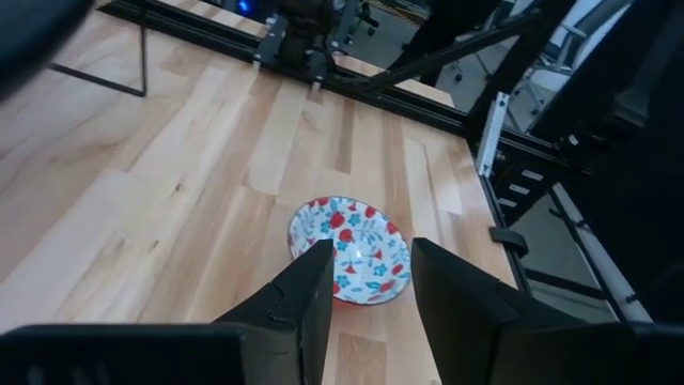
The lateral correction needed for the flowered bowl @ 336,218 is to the left.
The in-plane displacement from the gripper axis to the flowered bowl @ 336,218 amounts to 2 centimeters left and 9 centimeters down.
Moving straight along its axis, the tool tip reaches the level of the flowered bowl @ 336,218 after 24 centimeters.
